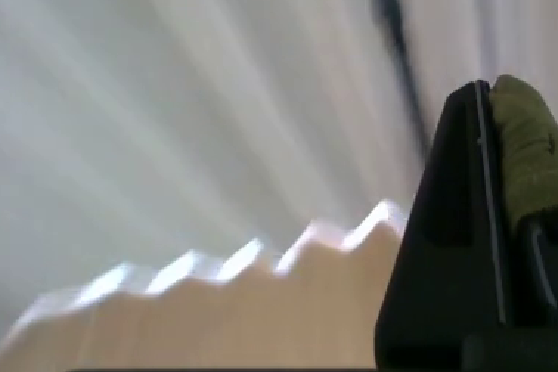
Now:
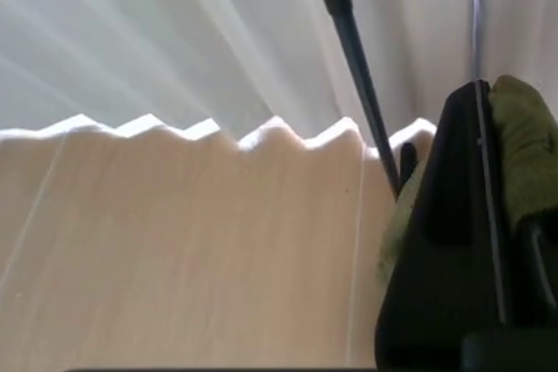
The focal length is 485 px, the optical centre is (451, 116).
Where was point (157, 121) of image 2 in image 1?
[195, 259]
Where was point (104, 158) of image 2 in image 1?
[138, 317]
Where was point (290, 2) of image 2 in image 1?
[319, 98]
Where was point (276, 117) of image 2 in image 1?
[307, 230]
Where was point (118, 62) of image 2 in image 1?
[158, 201]
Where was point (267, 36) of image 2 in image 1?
[302, 136]
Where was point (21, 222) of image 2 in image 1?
out of view
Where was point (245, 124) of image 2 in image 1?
[279, 244]
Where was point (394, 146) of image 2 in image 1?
hidden
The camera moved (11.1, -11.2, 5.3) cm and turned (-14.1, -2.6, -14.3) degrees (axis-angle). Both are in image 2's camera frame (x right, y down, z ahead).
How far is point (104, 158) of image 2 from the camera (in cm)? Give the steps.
Same point in image 1: (138, 317)
Lens distortion: small
Corrected for the turn = (138, 317) rotated by (14.1, 2.6, 14.3) degrees = (160, 113)
Parallax in x = 160 − 104 = 56 px
Pixels from centre = 160 − 451 = -291 px
Depth = (focal length × move right − pixels from centre × move ahead) ÷ parallax = (485 × 11.1 − (-291) × 5.3) ÷ 56 = (5383.5 − (-1542.3)) ÷ 56 = 6925.8 ÷ 56 = 123.7 cm
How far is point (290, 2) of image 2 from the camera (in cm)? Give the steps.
Same point in image 1: (319, 98)
Lens distortion: small
Corrected for the turn = (319, 98) rotated by (14.1, 2.6, 14.3) degrees = (361, -54)
Parallax in x = 361 − 290 = 71 px
Pixels from centre = 361 − 451 = -90 px
Depth = (focal length × move right − pixels from centre × move ahead) ÷ parallax = (485 × 11.1 − (-90) × 5.3) ÷ 71 = (5383.5 − (-477)) ÷ 71 = 5860.5 ÷ 71 = 82.5 cm
